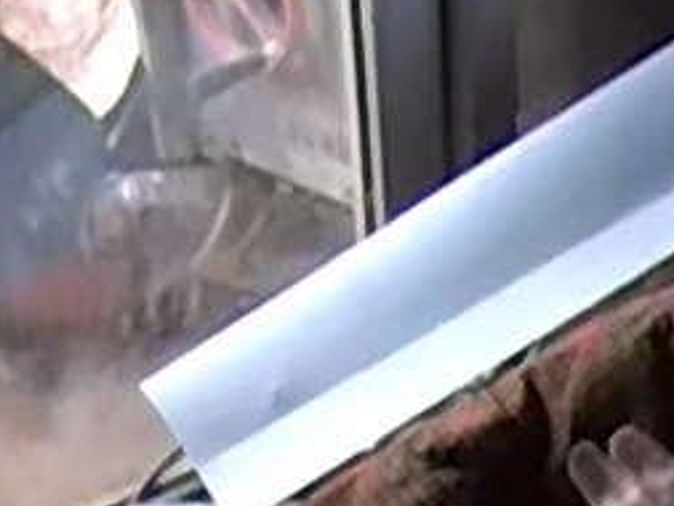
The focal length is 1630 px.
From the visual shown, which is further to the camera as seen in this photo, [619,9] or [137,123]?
[137,123]

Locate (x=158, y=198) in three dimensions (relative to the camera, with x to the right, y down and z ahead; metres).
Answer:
(-0.183, -0.056, 1.675)

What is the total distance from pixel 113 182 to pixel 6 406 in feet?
0.969

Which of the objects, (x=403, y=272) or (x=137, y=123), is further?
(x=137, y=123)

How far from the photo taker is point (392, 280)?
106.9 centimetres

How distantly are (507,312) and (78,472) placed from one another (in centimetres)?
58.3

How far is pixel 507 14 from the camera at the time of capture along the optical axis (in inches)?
46.07

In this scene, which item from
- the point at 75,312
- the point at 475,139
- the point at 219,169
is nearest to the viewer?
the point at 475,139

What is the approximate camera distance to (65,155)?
1380 mm

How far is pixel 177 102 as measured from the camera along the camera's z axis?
162.6 centimetres

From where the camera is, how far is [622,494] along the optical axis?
927 mm

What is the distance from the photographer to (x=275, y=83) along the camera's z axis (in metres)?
1.461

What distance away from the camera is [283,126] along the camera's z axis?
1.508 metres

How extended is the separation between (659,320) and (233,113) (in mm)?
689

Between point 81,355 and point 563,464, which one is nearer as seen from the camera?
point 563,464

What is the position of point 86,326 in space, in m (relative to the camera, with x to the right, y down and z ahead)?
(-0.211, 0.061, 1.380)

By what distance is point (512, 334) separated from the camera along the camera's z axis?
39.62 inches

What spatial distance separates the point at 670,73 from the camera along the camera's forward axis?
1.093 meters

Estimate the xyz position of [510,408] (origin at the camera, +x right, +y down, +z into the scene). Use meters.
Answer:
(0.099, 0.089, 0.935)

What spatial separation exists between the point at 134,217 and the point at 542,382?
0.831 m

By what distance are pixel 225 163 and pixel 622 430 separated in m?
0.787

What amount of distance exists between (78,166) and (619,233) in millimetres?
569

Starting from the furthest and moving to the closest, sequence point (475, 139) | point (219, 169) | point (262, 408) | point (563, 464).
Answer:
point (219, 169) > point (475, 139) > point (262, 408) > point (563, 464)
